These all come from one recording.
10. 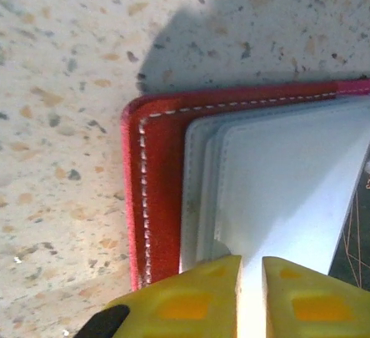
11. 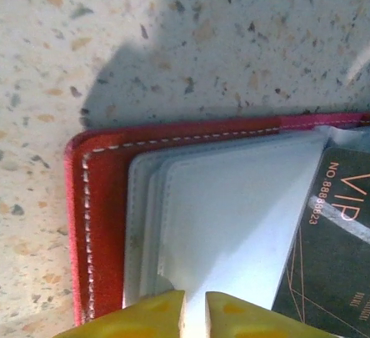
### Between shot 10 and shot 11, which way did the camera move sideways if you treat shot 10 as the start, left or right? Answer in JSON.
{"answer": "right"}

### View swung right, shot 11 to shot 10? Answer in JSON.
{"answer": "no"}

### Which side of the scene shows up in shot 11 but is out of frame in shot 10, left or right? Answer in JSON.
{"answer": "right"}

